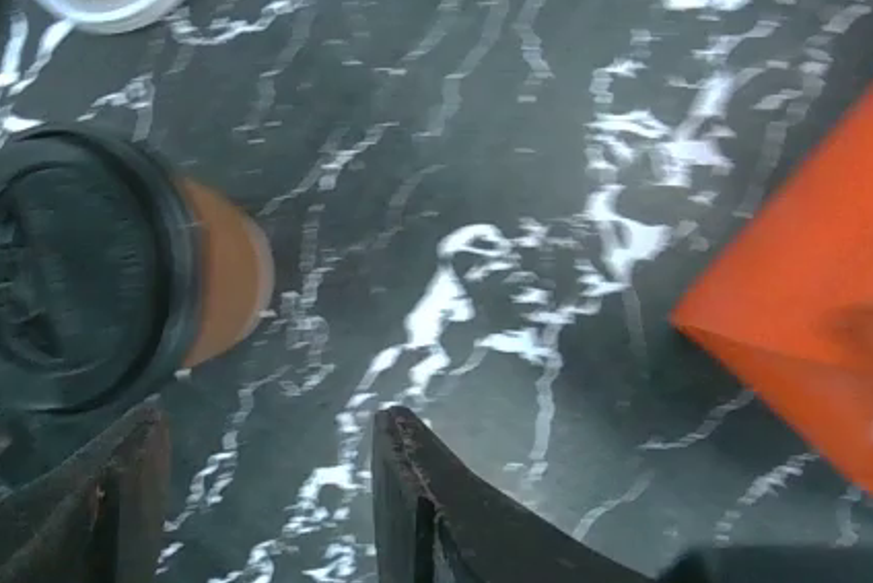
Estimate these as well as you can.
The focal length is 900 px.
distance, fingertips to the black lid at (62, 235):
12.9 cm.
